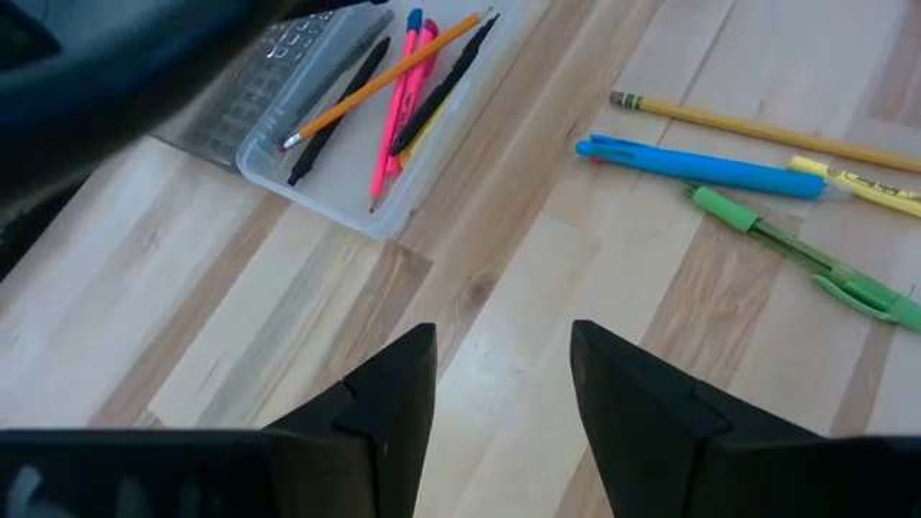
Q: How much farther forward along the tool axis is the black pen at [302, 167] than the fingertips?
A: 25.8 cm.
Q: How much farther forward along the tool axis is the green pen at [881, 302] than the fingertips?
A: 10.6 cm.
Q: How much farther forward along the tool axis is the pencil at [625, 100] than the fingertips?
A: 22.9 cm.
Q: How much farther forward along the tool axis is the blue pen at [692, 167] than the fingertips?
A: 17.6 cm.
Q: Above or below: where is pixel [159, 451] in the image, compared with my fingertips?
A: Below.
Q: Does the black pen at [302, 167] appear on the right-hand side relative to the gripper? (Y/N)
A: N.
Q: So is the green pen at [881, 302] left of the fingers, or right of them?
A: Right.
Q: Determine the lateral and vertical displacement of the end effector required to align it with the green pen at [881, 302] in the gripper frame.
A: Right by 19.1 cm, then down by 3.8 cm.
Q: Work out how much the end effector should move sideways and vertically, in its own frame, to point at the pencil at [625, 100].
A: Right by 9.6 cm, then up by 5.2 cm.
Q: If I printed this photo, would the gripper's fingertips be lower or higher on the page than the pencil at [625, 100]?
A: Lower.
